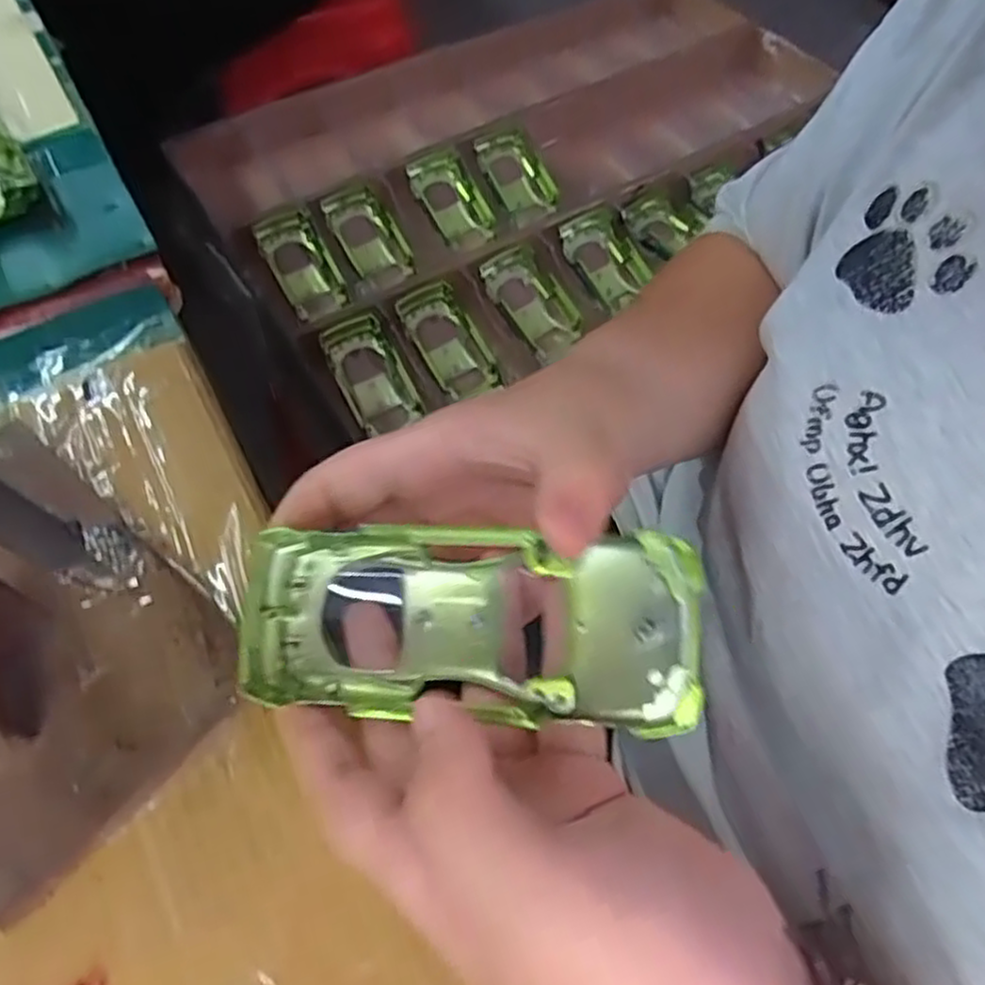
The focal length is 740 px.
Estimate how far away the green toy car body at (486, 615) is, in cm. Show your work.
Edge pixels: (240, 621), (701, 639)
True size ~ 13.9 cm
Size in the image = sqrt((701 - 240)**2 + (639 - 621)**2) = 461 px
Depth = focal length * true size / size in the image = 740 * 13.9 / 461 = 22.3 cm
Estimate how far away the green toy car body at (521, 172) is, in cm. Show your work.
Edge pixels: (492, 136), (540, 217)
True size ~ 9.6 cm
Size in the image = sqrt((540 - 492)**2 + (217 - 136)**2) = 94 px
Depth = focal length * true size / size in the image = 740 * 9.6 / 94 = 75.6 cm
